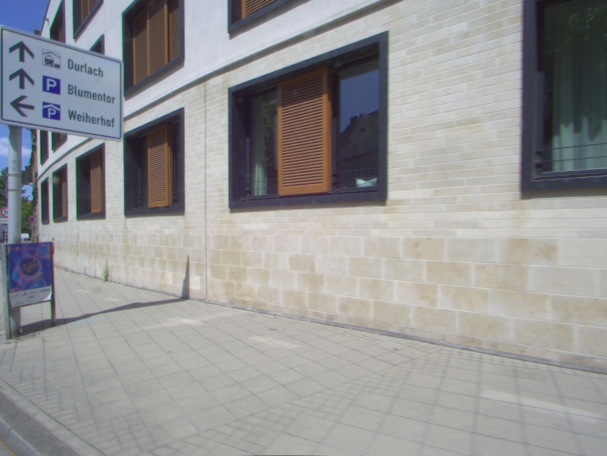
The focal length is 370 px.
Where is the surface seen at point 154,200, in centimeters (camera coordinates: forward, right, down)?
(889, -363, -65)

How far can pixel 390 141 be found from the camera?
15.9ft

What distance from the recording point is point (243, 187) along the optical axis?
6.75m

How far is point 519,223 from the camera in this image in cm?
406

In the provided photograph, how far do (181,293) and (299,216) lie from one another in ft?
11.7

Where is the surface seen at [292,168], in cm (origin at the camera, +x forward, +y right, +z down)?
(603, -18, -92)

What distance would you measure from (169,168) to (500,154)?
6.76 m

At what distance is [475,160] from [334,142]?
2118mm

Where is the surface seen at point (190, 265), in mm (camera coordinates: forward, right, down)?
(7508, -2324, 734)

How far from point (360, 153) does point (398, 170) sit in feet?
18.1

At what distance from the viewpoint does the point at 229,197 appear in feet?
21.9

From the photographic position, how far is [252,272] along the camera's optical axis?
6.33 m

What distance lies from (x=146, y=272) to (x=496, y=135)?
7.72m

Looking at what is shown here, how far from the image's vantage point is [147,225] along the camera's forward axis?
28.8ft

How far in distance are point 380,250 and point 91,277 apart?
10053 millimetres

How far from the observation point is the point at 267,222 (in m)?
6.12

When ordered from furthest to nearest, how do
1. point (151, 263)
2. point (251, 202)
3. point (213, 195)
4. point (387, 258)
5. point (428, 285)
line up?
point (151, 263) > point (213, 195) > point (251, 202) > point (387, 258) > point (428, 285)

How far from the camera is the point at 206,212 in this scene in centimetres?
711

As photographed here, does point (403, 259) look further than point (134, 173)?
No

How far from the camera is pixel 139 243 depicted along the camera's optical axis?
9101 mm

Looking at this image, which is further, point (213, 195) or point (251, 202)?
point (213, 195)

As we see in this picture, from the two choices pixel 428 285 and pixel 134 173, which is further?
pixel 134 173

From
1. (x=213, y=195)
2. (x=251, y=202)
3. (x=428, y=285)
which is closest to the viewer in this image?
(x=428, y=285)
